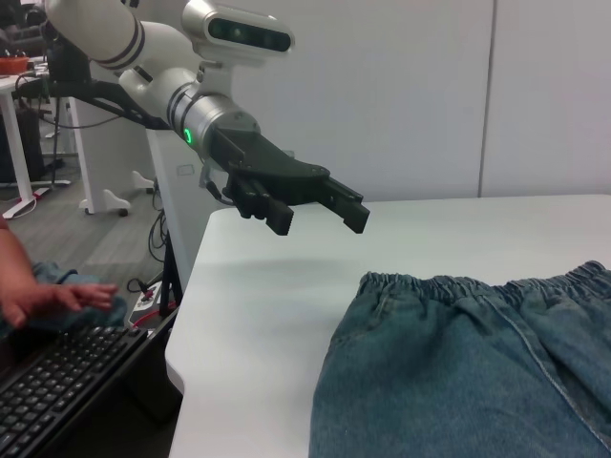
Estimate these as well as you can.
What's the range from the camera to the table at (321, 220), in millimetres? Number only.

769

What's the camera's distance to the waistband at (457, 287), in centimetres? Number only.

52.2

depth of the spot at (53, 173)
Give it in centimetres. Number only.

386.3

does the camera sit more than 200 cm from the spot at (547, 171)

no

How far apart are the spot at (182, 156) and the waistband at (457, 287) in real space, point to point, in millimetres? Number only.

1293

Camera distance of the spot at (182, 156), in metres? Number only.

1.682

